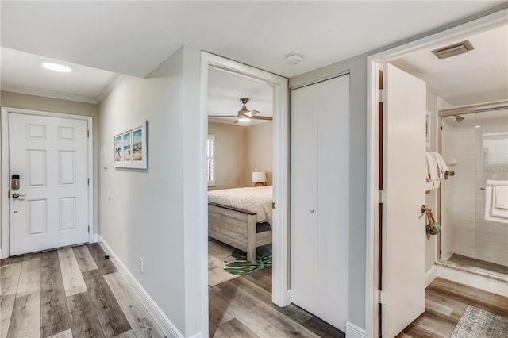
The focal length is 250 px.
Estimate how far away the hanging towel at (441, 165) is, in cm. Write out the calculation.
Edges: (436, 152), (445, 178)
Real span ≈ 30.3 cm
Span in pixels = sqrt((445 - 436)^2 + (178 - 152)^2) = 28 px
Distance = focal length * real span / span in pixels = 250 * 30.3 / 28 = 270.5 cm
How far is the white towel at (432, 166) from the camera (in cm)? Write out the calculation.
Edges: (430, 152), (432, 181)
Real span ≈ 29.2 cm
Span in pixels = sqrt((432 - 430)^2 + (181 - 152)^2) = 29 px
Distance = focal length * real span / span in pixels = 250 * 29.2 / 29 = 251.7 cm
